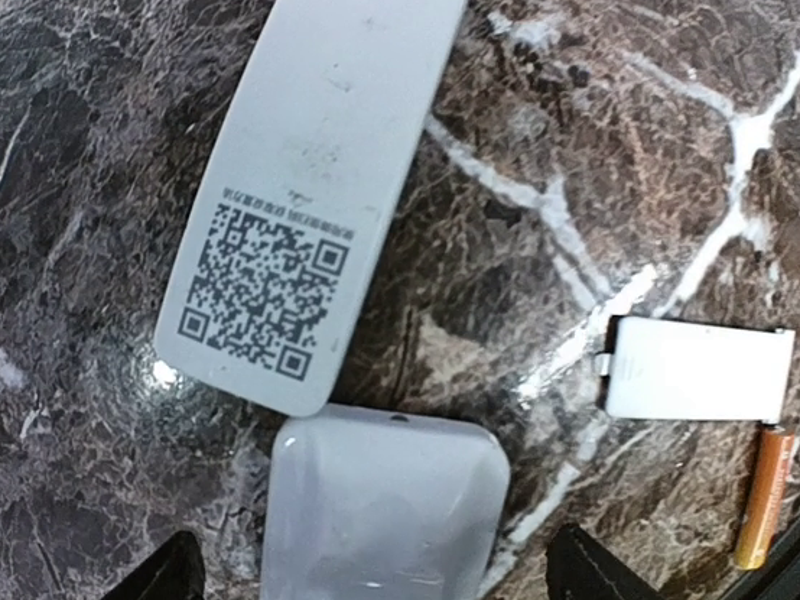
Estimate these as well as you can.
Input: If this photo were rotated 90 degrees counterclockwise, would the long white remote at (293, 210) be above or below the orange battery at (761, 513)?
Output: below
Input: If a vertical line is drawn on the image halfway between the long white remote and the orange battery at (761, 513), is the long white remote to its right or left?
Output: left
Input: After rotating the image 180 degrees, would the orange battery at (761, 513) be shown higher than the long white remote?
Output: yes
